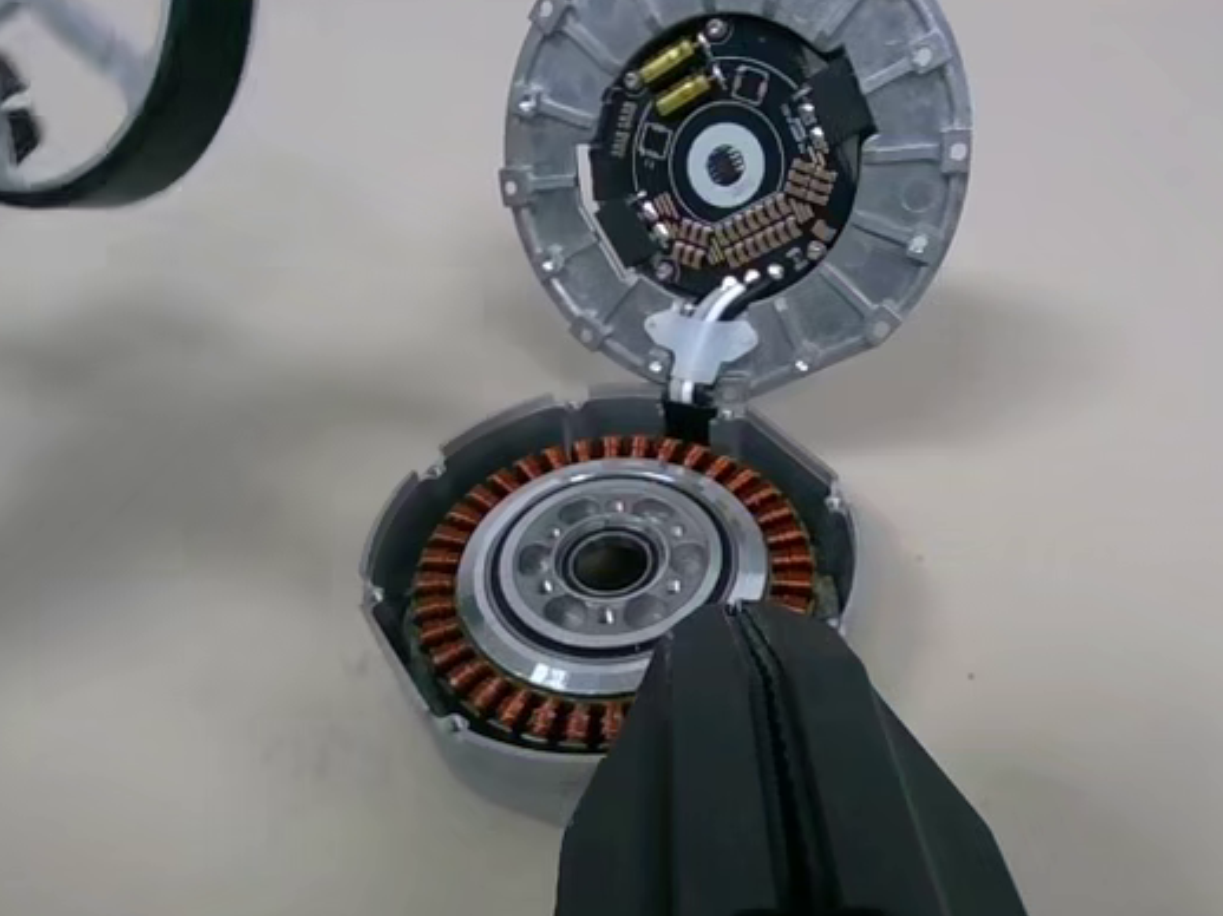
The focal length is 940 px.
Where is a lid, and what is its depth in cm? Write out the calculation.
Pixel: (737, 140)
Opposite edges: (501, 182), (966, 182)
Apparent size = 966 − 501 = 465 px
Real size ≈ 9.2 cm
Depth = focal length × real size ÷ apparent size = 940 × 9.2 ÷ 465 = 18.6 cm
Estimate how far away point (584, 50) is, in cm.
18.1
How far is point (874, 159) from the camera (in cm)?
17.3
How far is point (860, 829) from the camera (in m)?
0.06
